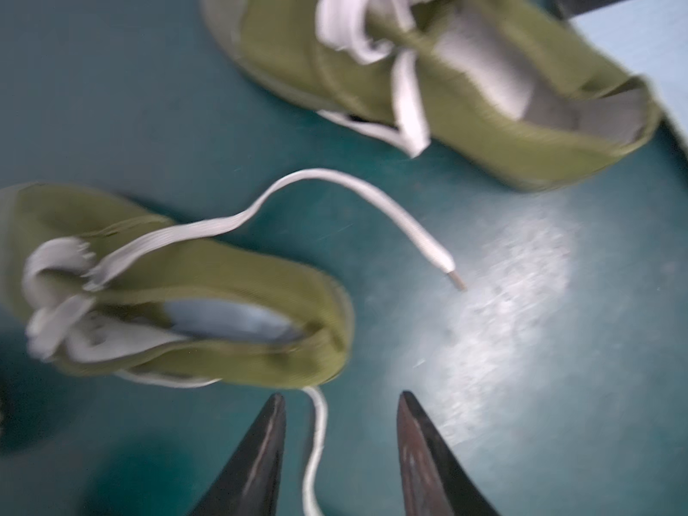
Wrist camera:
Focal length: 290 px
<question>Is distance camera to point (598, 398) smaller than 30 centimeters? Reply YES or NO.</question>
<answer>YES</answer>
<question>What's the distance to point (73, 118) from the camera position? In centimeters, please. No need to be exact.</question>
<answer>21 centimeters</answer>
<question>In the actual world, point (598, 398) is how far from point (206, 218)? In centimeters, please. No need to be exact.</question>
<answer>30 centimeters</answer>
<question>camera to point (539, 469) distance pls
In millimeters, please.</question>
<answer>207 millimeters</answer>
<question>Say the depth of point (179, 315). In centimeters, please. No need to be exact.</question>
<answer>18 centimeters</answer>
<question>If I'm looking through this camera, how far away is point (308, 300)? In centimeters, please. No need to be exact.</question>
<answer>16 centimeters</answer>
